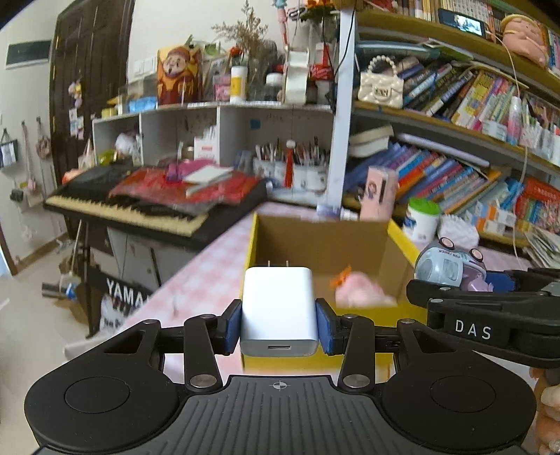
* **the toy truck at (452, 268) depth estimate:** 16.1 centimeters.
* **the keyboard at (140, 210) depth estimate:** 63.9 centimeters.
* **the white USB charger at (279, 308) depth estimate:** 13.8 centimeters.
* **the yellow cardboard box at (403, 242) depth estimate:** 39.0 centimeters.
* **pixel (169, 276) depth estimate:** 124.3 centimeters.
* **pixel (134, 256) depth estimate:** 123.7 centimeters.
